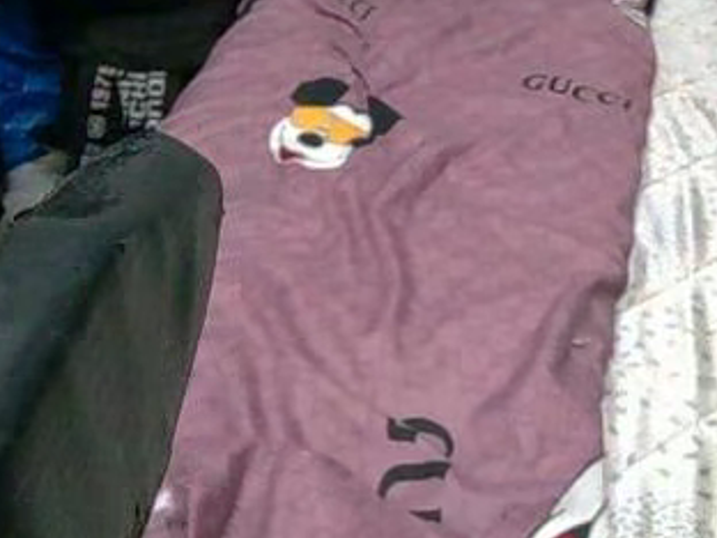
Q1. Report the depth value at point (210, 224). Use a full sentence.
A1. Looking through the camera, point (210, 224) is about 10.2 cm away.

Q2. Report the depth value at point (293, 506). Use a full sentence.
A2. Looking through the camera, point (293, 506) is about 46.3 cm away.

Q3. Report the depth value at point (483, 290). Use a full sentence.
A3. Looking through the camera, point (483, 290) is about 60.7 cm away.

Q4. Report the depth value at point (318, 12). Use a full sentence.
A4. Looking through the camera, point (318, 12) is about 92.1 cm away.

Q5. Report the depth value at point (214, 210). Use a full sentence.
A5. Looking through the camera, point (214, 210) is about 10.2 cm away.

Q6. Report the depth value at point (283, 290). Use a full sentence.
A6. Looking through the camera, point (283, 290) is about 63.6 cm away.

